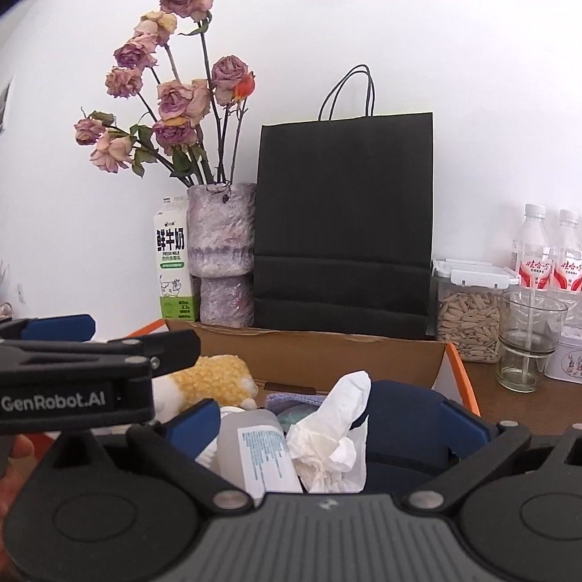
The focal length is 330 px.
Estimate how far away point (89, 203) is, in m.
0.690
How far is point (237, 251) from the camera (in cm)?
48.6
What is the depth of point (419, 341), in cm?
31.0
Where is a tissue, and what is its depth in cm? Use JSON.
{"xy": [327, 453], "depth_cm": 17.3}
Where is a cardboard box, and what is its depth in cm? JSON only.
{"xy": [305, 362], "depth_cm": 34.3}
